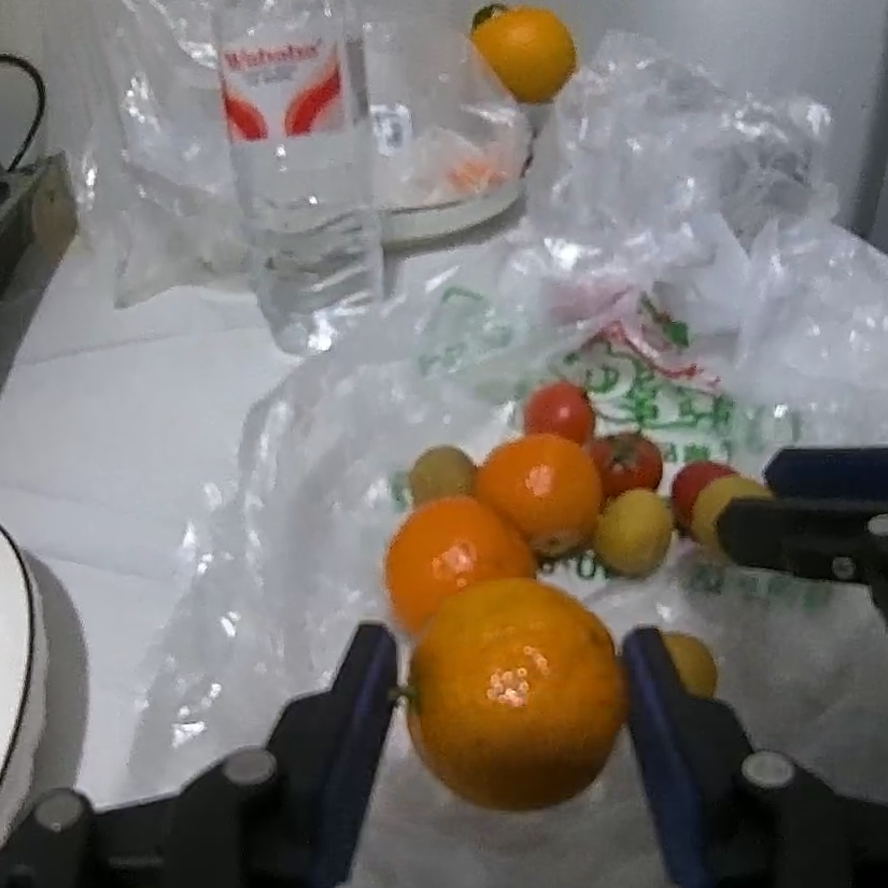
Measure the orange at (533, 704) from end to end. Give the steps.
Physical span ≈ 3.9 cm
Endpoints: (413, 650), (614, 741)
Apparent span = √((614 - 413)² + (741 - 650)²) = 221 px
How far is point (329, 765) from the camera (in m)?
0.078
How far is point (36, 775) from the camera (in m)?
0.149
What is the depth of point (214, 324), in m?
0.337
